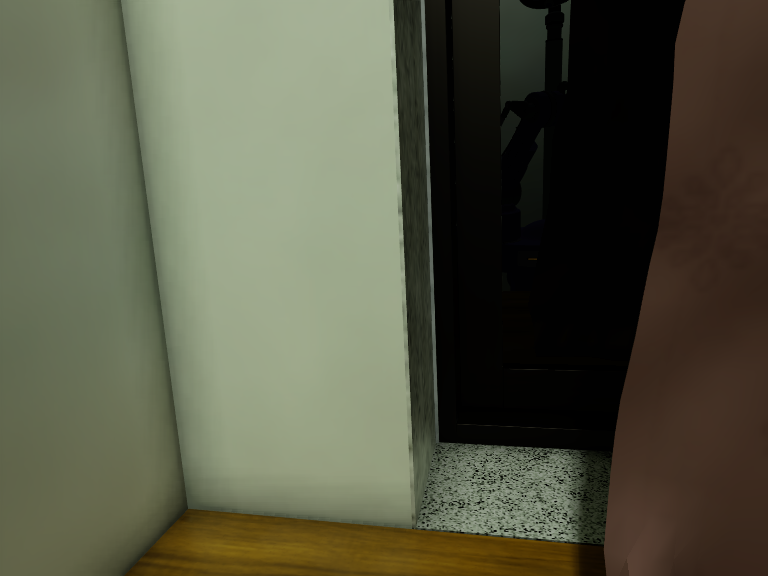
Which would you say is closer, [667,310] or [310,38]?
[667,310]

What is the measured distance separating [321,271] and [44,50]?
0.21 m

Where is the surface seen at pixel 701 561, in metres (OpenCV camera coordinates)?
(0.151, 0.130, 0.243)

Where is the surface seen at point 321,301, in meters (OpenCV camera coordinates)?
(-0.046, 0.010, 0.380)

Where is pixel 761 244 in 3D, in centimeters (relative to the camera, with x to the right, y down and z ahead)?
(17.1, -2.0, 23.1)

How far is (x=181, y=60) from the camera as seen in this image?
1.207 feet

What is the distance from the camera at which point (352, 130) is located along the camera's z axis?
0.35 m

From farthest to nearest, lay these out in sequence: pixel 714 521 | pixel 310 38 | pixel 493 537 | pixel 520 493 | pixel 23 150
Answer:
pixel 520 493, pixel 493 537, pixel 310 38, pixel 23 150, pixel 714 521

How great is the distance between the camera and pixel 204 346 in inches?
16.08

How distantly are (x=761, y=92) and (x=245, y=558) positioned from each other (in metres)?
0.42

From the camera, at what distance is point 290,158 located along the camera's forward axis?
1.196 feet

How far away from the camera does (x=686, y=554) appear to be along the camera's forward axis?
0.24 m

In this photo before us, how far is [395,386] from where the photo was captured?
1.249 ft

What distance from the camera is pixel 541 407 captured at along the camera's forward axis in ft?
1.77

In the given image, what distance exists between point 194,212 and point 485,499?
1.086 feet

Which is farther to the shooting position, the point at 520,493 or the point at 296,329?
the point at 520,493

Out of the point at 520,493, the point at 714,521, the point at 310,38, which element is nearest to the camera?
the point at 714,521

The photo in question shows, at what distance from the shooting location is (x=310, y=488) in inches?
16.24

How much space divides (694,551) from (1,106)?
0.42m

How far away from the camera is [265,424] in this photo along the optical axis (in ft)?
1.35

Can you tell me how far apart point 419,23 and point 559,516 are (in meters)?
0.43

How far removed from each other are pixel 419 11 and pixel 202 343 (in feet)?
1.11
